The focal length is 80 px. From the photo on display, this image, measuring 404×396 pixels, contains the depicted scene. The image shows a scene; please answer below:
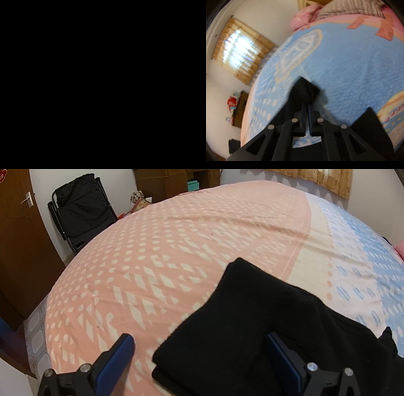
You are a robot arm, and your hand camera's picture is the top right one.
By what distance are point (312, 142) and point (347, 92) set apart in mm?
98

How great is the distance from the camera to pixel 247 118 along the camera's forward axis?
0.49m

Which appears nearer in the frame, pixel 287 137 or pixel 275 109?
pixel 287 137

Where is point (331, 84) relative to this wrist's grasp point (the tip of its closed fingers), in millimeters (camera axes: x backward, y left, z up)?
(-4, -45, 37)

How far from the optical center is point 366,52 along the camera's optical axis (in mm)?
105

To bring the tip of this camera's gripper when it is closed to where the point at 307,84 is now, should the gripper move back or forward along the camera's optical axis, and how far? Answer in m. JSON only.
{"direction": "forward", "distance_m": 0.024}

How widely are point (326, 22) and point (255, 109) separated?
2.265 feet

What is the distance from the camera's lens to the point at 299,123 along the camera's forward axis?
0.245 ft

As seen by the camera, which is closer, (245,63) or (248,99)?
(248,99)

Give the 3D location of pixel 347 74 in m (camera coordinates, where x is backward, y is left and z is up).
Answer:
(-0.119, -0.073, 0.019)

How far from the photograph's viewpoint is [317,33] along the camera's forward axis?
304 mm

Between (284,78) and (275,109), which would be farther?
(284,78)

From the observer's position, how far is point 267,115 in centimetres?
23.8

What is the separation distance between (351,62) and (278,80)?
0.917 ft

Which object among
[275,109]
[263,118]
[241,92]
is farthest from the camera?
[241,92]

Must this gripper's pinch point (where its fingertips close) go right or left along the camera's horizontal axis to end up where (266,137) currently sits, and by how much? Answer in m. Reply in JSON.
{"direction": "left", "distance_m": 0.036}

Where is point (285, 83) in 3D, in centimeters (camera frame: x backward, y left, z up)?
(-25.3, 6.9, 0.6)

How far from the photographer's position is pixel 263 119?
0.807 ft

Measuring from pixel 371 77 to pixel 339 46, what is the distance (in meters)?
0.12

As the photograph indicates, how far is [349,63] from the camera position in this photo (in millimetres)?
126

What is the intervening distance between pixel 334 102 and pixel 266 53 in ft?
7.08

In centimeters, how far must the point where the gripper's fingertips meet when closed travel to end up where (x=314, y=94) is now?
2.7

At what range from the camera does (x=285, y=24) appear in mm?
1509

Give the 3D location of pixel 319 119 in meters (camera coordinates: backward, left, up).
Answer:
(-0.077, -0.015, -0.037)

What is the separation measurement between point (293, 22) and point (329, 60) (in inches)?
38.76

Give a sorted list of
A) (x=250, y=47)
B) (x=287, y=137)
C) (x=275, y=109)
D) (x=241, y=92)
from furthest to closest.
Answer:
(x=241, y=92)
(x=250, y=47)
(x=275, y=109)
(x=287, y=137)

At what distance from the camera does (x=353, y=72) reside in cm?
11.3
